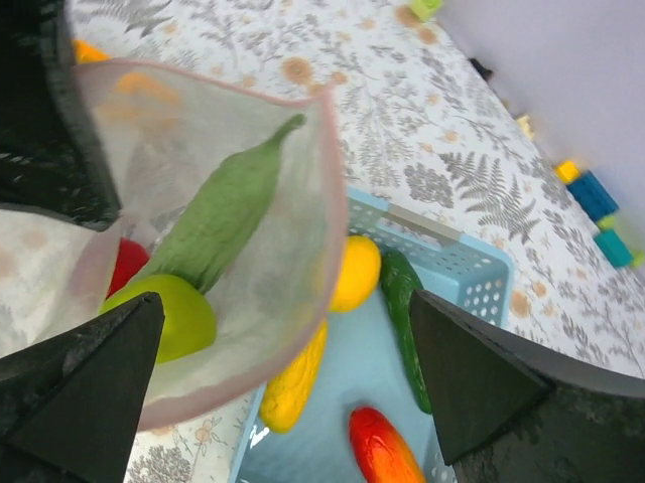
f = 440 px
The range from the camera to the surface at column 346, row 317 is 47.7 centimeters.
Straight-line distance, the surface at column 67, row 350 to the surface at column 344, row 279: 35.1 centimeters.
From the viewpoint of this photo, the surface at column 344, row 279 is 43.0 centimeters away.
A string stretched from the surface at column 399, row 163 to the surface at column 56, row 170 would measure 46.0 centimeters.
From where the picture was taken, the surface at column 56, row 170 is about 14.3 centimeters away.
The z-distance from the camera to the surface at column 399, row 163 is 55.7 centimeters.
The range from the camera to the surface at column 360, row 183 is 53.2 centimeters.
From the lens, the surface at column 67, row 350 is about 8.6 centimeters away.
